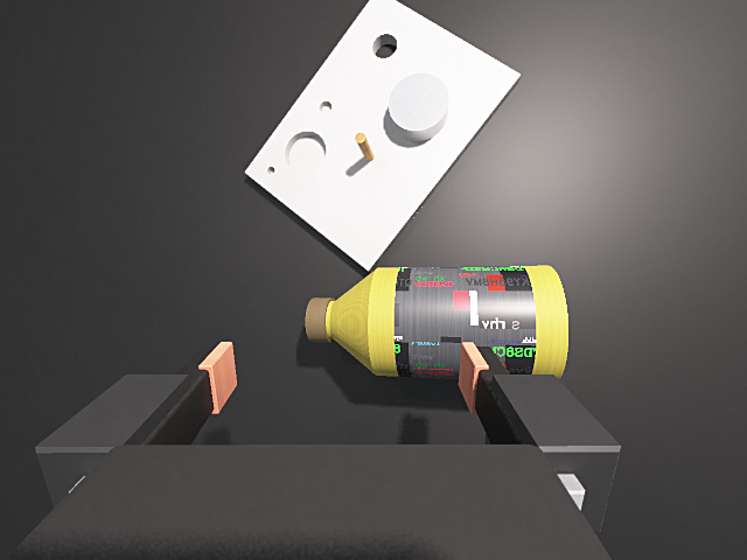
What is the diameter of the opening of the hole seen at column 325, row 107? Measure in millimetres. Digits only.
10
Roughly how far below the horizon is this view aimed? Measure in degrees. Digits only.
78
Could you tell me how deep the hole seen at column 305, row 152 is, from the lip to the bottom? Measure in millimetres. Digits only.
8
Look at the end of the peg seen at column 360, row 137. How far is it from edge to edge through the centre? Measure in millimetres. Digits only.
7
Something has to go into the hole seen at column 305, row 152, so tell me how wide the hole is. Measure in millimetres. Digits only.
34
